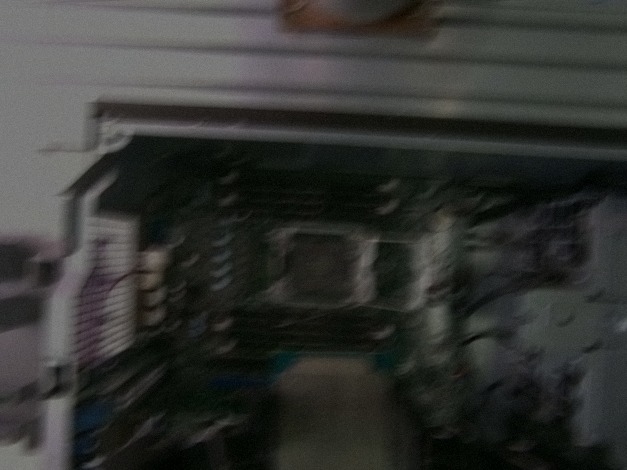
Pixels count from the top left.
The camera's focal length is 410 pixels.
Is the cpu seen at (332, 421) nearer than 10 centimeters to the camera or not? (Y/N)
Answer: N
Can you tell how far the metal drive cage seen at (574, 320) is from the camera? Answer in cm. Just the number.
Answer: 30.6
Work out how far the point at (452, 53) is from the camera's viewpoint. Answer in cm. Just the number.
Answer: 41.5
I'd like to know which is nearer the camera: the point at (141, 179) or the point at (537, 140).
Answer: point at (537, 140)
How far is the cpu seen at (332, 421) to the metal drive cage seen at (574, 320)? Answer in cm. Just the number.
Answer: 25.0
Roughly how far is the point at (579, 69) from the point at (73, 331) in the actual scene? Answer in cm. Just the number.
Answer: 50.7
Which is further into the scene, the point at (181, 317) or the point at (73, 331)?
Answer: point at (181, 317)
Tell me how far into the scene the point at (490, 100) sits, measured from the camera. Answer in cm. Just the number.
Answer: 41.5
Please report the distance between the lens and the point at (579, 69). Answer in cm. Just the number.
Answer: 41.7
